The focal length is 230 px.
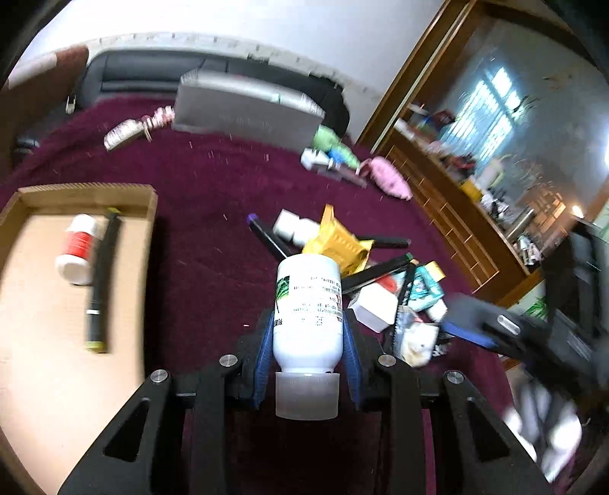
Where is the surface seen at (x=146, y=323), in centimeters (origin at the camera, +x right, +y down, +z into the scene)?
(-12.5, 5.2, 14.8)

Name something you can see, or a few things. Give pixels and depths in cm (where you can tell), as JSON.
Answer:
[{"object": "dark marker", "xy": [100, 281]}, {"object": "cardboard tray", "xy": [150, 202], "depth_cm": 19.2}, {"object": "red label", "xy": [77, 249]}, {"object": "maroon cloth", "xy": [198, 267], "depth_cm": 20.4}, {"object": "white bottle", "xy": [307, 304], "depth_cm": 10.4}]

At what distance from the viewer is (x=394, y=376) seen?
2.65 inches

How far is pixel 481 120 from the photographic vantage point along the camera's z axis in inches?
32.77

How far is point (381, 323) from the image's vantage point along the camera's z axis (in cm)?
23.2

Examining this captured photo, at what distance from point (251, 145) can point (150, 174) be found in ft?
0.686

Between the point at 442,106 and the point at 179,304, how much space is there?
1632 millimetres

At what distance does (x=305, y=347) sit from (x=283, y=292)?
3.0cm

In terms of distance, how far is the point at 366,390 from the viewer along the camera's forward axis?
0.218 ft

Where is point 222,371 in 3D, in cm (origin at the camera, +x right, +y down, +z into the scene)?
(-2.9, 4.0, 7.1)

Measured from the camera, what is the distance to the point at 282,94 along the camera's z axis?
486 millimetres

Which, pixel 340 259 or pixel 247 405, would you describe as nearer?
pixel 247 405

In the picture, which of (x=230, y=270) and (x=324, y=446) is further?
(x=230, y=270)

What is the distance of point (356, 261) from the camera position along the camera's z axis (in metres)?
0.248

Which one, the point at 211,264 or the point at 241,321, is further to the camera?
the point at 211,264

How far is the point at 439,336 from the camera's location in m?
0.217

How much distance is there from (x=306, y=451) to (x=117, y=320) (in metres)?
0.179

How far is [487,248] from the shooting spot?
2.479ft
